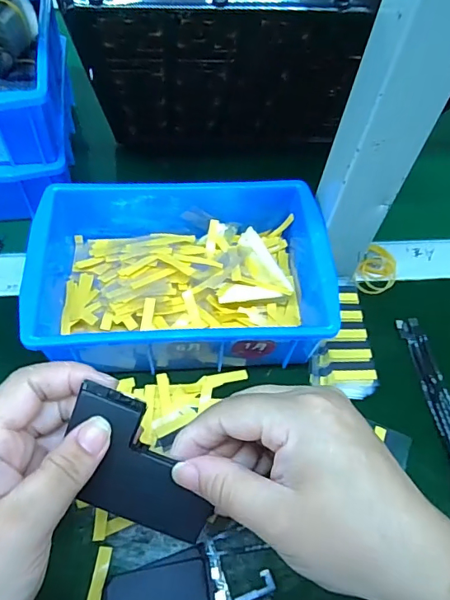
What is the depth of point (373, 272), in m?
0.39
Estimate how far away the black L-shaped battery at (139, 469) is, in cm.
21.2
